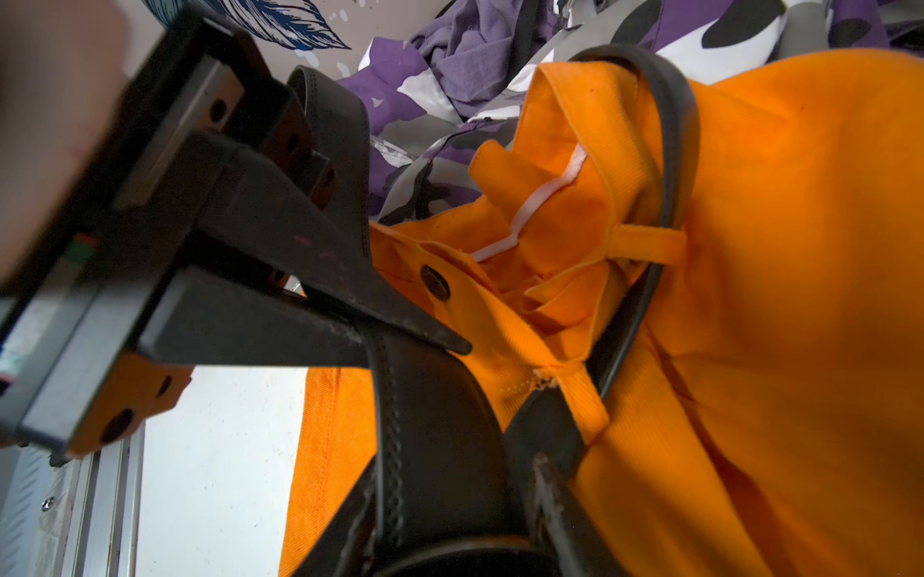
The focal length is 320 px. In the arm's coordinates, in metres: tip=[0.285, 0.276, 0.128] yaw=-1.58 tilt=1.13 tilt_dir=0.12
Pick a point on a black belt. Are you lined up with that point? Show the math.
Black belt: at (429, 424)
Spot straight below the gripper: (461, 469)
Offset right in the picture ≈ -0.001 m
Offset up in the picture ≈ 0.005 m
Picture right, in the arm's axes = (cos(yaw), sin(yaw)) = (cos(-1.58), sin(-1.58)) = (-0.009, -1.000)
Picture up, in the arm's axes = (-sin(yaw), cos(yaw)) = (1.000, -0.009)
Move = offset right × picture right + offset up × picture up = -0.001 × (-0.009, -1.000) + 0.005 × (1.000, -0.009) = (0.005, 0.001) m
Target = tip + move = (0.285, 0.276) + (0.005, 0.001) = (0.290, 0.277) m
Distance to move = √(0.005² + 0.001²) = 0.005 m
Lined up (within 0.02 m)? 0.005 < 0.02, so yes
